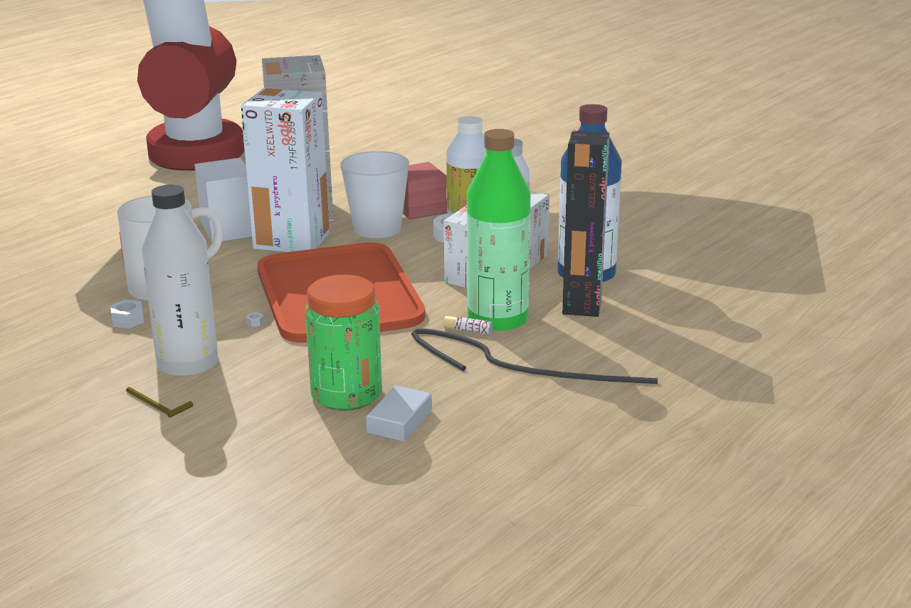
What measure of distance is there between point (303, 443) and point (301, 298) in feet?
0.94

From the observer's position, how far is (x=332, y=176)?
1744 mm

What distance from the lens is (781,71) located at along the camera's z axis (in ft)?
7.10

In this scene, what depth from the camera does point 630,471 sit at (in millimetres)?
1111

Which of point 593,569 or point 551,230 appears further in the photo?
point 551,230

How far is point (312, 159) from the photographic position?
58.47 inches

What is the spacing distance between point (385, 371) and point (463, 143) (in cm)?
39.2

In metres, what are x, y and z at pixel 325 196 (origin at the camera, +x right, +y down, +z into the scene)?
(-0.156, -0.130, 1.545)

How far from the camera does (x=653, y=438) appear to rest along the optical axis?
1158 mm

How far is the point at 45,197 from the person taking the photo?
5.529ft

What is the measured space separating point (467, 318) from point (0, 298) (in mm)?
523

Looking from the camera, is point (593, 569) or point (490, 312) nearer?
point (593, 569)

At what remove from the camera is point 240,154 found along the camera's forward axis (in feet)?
5.93

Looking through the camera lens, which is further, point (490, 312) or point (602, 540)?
point (490, 312)

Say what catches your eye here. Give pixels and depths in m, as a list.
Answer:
- box (225, 196): 1.530 m
- block (425, 191): 1.601 m

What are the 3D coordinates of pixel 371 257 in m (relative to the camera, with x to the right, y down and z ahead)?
(-0.099, -0.055, 1.503)

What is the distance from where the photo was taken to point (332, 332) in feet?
3.81

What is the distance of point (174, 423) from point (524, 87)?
1.08 metres
